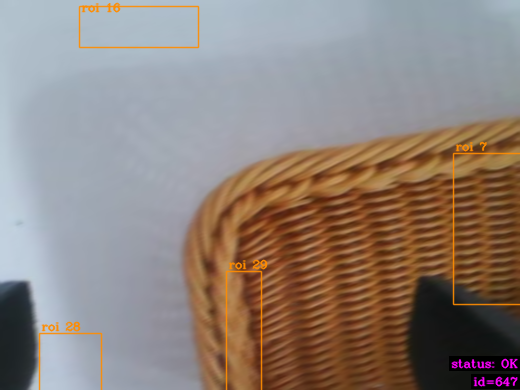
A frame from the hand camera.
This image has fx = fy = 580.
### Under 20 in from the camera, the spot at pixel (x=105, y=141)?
yes

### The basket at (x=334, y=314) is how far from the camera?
11.9 in

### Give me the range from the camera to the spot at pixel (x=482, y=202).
12.0 in

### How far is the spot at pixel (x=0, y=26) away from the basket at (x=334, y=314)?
8.3 in

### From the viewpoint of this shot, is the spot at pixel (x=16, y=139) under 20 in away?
yes

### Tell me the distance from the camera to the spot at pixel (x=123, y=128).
10.9 in

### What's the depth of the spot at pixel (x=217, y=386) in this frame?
8.6 in

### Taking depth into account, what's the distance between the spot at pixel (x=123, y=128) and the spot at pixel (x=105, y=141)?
0.4 in

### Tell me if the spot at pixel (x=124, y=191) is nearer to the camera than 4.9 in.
no

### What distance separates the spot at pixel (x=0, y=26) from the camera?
10.0 in

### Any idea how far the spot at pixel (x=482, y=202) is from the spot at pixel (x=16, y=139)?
9.2 in

